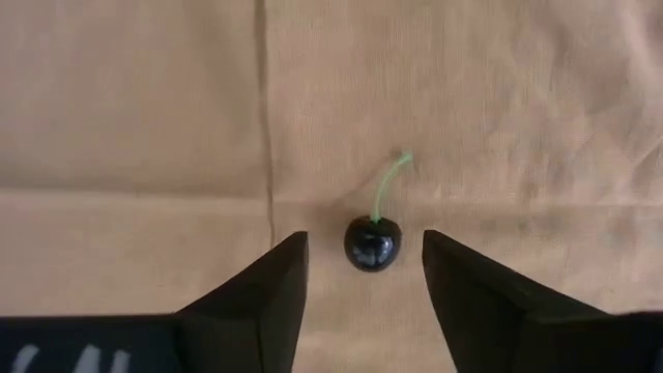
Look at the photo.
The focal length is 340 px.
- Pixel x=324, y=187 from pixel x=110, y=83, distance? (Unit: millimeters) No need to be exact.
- 118 mm
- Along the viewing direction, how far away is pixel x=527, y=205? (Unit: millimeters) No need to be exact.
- 154 mm
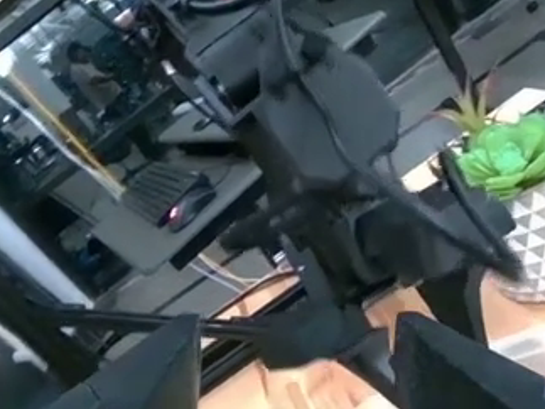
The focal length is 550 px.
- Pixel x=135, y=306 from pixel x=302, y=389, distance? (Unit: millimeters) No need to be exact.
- 2914 mm
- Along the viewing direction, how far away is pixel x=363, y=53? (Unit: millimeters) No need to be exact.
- 1294 mm
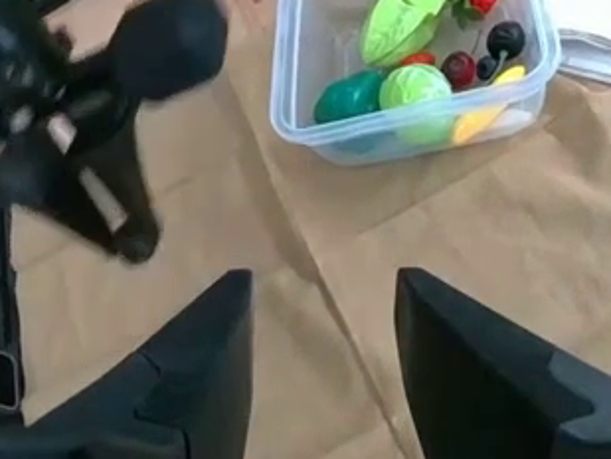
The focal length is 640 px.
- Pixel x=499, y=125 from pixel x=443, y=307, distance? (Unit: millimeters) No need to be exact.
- 314 mm
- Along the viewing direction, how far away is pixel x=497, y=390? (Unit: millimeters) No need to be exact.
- 70 mm
